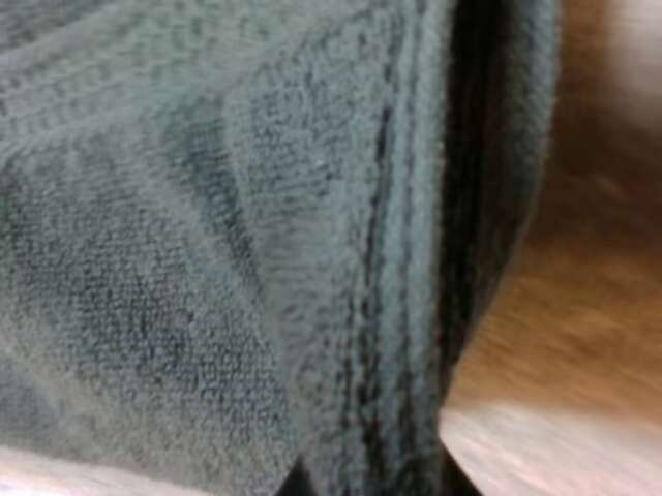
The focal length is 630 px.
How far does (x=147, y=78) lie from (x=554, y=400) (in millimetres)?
109

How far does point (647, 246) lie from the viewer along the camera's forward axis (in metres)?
0.103

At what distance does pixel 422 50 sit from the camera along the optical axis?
10.2 cm

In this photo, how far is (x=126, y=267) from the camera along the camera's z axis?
16.0cm

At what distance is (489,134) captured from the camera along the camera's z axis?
0.343 ft

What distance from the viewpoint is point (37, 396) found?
20.4 centimetres

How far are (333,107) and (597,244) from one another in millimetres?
52

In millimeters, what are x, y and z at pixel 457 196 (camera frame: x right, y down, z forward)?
(21, -11, 111)

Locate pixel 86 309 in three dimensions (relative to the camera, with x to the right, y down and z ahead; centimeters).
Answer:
(-6.8, 1.4, 17.1)

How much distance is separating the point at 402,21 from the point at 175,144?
58 millimetres

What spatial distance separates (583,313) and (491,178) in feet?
0.102

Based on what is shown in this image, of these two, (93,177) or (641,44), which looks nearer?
(641,44)

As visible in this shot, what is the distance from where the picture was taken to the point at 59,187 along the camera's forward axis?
0.510 feet

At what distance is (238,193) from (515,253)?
0.191ft

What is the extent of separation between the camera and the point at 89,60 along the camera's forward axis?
140 mm

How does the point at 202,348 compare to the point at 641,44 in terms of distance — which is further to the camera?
the point at 202,348

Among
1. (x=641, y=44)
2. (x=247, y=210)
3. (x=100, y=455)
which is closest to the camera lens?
(x=641, y=44)

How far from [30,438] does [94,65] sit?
0.460 feet

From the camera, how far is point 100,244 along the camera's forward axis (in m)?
0.159

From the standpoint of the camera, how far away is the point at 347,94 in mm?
113

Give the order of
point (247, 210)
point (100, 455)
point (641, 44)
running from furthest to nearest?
point (100, 455), point (247, 210), point (641, 44)

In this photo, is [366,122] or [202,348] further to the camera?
[202,348]

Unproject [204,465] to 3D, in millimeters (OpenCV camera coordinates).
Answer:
(-39, 61, 184)
